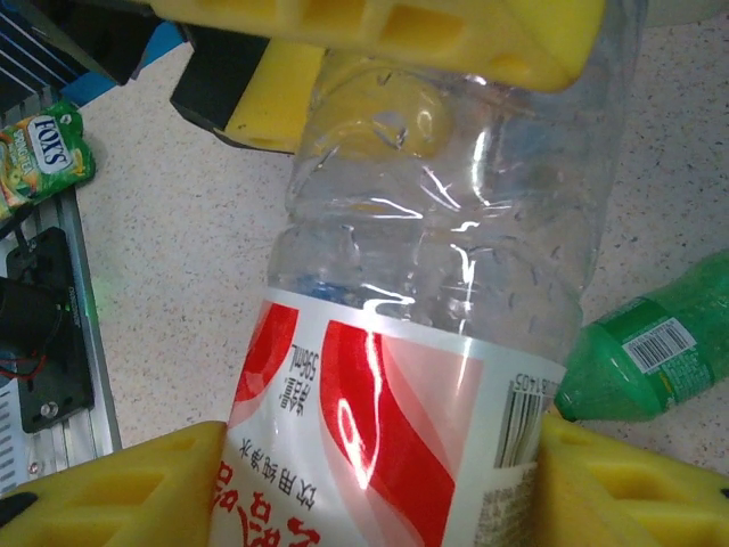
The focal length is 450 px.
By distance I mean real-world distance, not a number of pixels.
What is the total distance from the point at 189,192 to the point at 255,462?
16.13 inches

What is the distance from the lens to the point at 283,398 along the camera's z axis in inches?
2.77

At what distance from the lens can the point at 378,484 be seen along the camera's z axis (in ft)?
0.205

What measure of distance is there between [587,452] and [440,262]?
40 millimetres

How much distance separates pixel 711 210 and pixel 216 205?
1.291ft

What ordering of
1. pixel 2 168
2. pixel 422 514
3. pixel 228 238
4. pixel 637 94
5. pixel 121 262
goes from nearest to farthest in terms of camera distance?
pixel 422 514 < pixel 637 94 < pixel 228 238 < pixel 121 262 < pixel 2 168

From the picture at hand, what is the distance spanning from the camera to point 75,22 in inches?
3.12

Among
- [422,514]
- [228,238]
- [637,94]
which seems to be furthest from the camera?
[228,238]

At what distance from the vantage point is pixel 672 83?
331mm

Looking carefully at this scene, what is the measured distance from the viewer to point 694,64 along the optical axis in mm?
331

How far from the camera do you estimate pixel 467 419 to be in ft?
0.210

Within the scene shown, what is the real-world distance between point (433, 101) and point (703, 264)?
259 millimetres

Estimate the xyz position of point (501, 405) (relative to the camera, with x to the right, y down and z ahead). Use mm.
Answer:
(20, 19, 66)

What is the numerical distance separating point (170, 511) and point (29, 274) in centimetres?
49.6

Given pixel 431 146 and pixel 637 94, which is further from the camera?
pixel 637 94

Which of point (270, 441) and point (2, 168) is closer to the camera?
point (270, 441)

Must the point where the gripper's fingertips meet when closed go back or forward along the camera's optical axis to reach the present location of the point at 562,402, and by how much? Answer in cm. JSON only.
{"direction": "forward", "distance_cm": 16.3}

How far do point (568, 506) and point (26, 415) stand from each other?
0.479 m

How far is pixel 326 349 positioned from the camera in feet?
0.226

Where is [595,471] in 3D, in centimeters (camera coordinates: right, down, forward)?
(3.6, 3.0, 6.9)

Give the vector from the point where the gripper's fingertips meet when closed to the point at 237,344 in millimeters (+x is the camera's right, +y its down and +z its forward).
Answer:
(-108, 21, 276)

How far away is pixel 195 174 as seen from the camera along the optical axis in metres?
0.437

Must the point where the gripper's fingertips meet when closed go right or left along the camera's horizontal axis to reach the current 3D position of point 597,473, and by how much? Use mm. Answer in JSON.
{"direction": "right", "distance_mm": 35}

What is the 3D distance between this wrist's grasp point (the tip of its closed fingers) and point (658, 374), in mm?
204

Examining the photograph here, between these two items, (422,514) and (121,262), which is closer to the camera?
(422,514)

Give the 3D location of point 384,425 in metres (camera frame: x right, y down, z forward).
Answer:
(0.003, 0.021, 0.064)

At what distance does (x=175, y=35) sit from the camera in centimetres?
51.0
